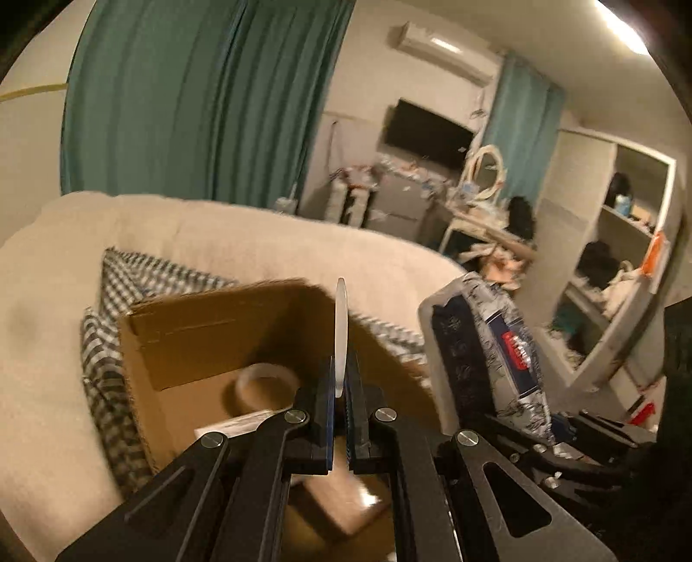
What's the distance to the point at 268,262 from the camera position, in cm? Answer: 49.2 centimeters
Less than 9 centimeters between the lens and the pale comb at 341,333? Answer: no
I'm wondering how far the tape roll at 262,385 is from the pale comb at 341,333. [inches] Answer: 10.4 inches
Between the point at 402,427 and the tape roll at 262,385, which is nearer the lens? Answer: the point at 402,427
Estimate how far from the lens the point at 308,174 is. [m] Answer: 2.079 meters
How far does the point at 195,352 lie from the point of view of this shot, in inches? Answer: 11.0 inches
